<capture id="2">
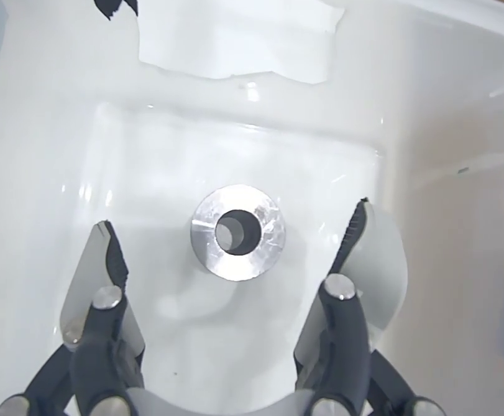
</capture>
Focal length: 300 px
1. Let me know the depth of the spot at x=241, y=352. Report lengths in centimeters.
16.3
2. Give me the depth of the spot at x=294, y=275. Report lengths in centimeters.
17.1
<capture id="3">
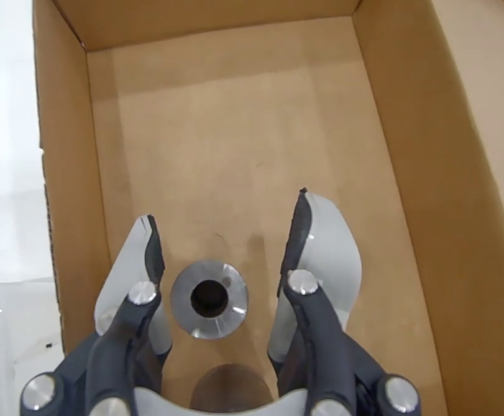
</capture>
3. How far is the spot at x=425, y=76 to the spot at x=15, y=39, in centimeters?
28.1
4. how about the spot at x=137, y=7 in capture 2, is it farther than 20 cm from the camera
no
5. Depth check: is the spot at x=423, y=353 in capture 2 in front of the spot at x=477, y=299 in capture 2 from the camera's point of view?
no
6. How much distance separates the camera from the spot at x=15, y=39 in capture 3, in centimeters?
20.4
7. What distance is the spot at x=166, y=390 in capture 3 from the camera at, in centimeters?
17.7
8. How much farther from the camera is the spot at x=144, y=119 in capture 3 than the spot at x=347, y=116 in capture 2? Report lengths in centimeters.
4.1
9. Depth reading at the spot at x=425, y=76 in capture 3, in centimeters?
17.2
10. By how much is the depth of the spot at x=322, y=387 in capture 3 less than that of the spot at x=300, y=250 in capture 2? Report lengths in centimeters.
11.0
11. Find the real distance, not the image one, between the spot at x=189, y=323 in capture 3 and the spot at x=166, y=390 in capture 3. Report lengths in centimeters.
7.4
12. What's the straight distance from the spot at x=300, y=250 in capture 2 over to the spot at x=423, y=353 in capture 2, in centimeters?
7.6
